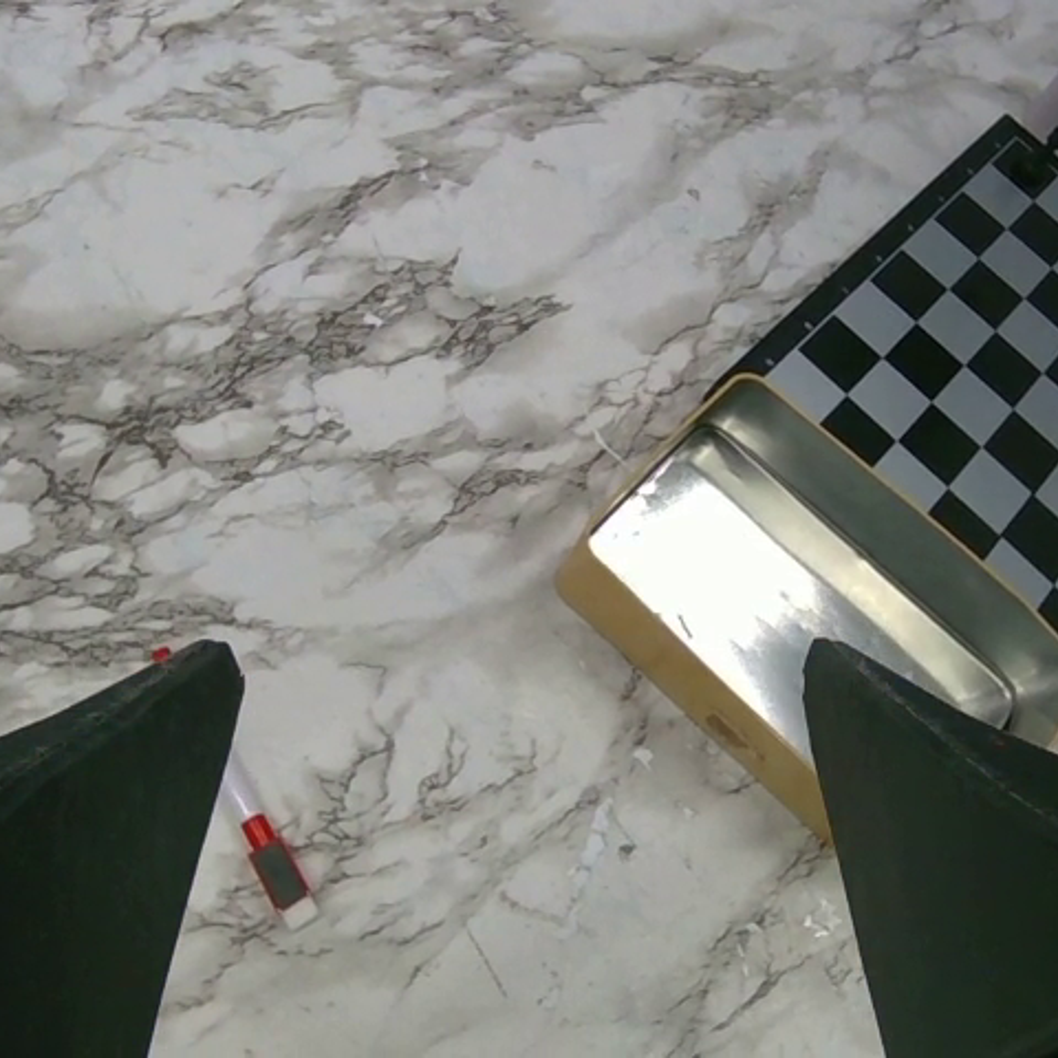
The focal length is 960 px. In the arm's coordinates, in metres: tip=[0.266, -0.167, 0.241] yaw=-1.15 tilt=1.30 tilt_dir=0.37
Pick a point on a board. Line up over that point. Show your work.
Board: at (1012, 353)
Where the gripper would land: (418, 839)
Error right in the picture ≈ 0.280 m
Error up in the picture ≈ 0.237 m
Picture right, in the arm's axes = (cos(yaw), sin(yaw)) = (cos(-1.15), sin(-1.15)) = (0.408, -0.913)
Picture up, in the arm's axes = (-sin(yaw), cos(yaw)) = (0.913, 0.408)
Move = error right * picture right + error up * picture up = 0.280 * (0.408, -0.913) + 0.237 * (0.913, 0.408) = (0.331, -0.159) m
New position = tip + move = (0.266, -0.167) + (0.331, -0.159) = (0.597, -0.326) m
Length of the move = sqrt(0.331^2 + (-0.159)^2) = 0.367 m
Already lined up (within 0.02 m)? 0.367 >= 0.02, so no
